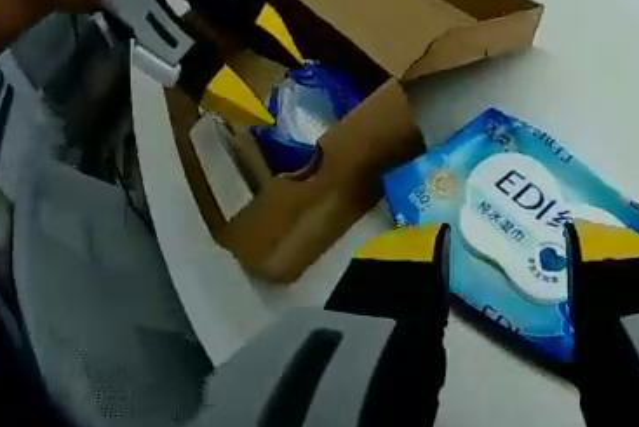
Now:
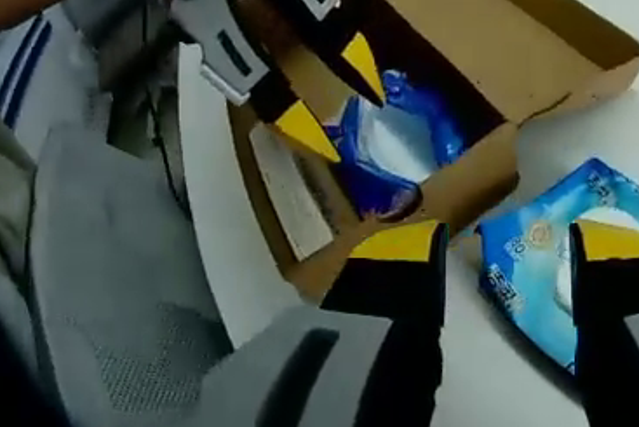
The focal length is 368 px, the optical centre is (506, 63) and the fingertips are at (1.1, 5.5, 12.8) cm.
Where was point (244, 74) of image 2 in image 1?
[172, 46]
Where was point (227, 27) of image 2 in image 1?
[154, 9]
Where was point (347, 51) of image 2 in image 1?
[259, 19]
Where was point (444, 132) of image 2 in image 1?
[349, 103]
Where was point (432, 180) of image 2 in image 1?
[327, 136]
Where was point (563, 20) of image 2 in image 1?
out of view
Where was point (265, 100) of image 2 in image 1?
[195, 77]
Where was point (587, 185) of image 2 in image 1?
[486, 135]
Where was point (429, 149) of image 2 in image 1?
[334, 117]
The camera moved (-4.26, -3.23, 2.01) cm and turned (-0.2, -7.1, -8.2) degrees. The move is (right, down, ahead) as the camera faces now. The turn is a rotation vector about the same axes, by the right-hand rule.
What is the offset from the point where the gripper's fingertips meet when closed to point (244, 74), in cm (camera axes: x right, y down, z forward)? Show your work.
In image 1: (172, 46)
Lens distortion: too large to triangulate
Estimated depth ≈ 15.4 cm
Right of the camera ≈ -13.5 cm
Down from the camera ≈ 0.6 cm
Offset = (right, down, depth) − fingertips = (-13.5, 0.6, 15.4) − (1.1, 5.5, 12.8) = (-14.6, -4.9, 2.6) cm
Between the fingers? no
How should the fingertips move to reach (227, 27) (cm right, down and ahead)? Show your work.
In image 1: (154, 9)
Lens distortion: too large to triangulate
Estimated depth ≈ 14.7 cm
Right of the camera ≈ -14.2 cm
Down from the camera ≈ -1.8 cm
Offset = (right, down, depth) − fingertips = (-14.2, -1.8, 14.7) − (1.1, 5.5, 12.8) = (-15.3, -7.3, 1.9) cm
Between the fingers? no
